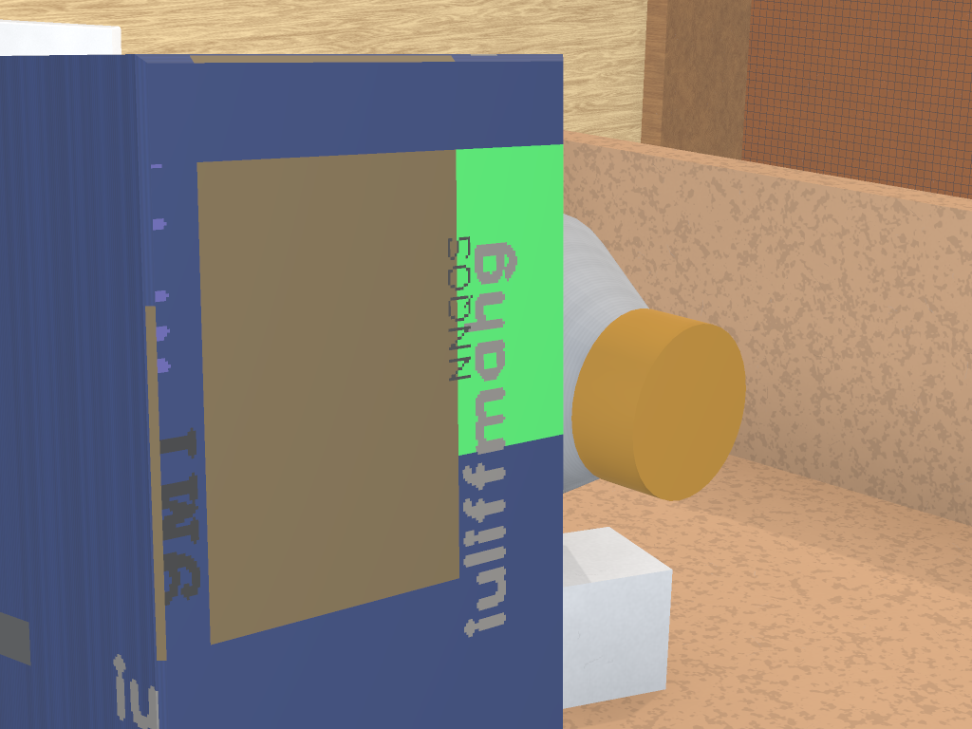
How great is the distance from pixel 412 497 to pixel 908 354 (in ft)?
0.87

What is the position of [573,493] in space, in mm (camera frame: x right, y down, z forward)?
(21, 30, 457)

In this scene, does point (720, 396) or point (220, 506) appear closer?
point (220, 506)

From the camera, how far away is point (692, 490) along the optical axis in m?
0.32

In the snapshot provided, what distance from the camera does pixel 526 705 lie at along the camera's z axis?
221 millimetres

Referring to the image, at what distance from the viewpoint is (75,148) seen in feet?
0.60

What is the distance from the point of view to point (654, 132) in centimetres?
367.3

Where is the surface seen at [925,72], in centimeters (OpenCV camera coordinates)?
(85.3, -56.6, 375.3)

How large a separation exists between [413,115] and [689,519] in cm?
25.6

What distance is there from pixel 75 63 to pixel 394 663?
70 millimetres

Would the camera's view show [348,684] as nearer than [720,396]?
Yes

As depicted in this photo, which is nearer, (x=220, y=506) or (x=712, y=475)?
(x=220, y=506)

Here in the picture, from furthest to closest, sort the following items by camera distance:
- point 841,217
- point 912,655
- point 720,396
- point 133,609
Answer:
point 841,217
point 912,655
point 720,396
point 133,609

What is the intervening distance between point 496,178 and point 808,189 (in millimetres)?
261

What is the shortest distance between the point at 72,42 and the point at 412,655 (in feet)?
3.82

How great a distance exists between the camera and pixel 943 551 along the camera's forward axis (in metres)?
0.43

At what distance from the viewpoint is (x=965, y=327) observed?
43.4 cm

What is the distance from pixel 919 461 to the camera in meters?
0.45

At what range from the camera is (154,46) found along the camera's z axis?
3209 mm

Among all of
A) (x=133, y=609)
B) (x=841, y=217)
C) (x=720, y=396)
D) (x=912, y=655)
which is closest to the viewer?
(x=133, y=609)

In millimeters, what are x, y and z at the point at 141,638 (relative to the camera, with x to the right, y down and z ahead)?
(-33, 26, 184)

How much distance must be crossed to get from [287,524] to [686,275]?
12.04 inches

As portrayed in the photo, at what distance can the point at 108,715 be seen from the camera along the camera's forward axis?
0.19 m
